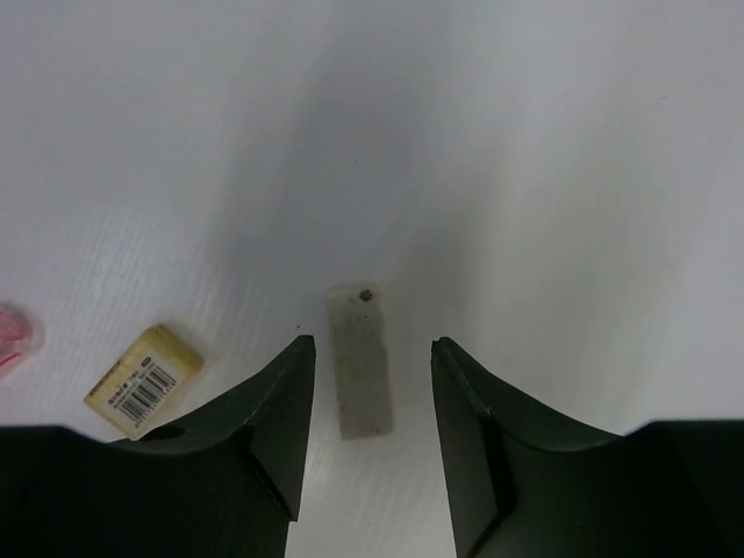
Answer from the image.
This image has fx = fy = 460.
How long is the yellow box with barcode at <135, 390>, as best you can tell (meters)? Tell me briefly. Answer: That's around 0.035 meters.
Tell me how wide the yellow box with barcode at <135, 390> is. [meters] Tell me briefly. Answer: 0.021 meters wide.
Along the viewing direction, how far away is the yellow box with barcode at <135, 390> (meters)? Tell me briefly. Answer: 0.155 meters or so.
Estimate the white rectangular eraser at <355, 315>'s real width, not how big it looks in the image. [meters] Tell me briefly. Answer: It measures about 0.018 meters.
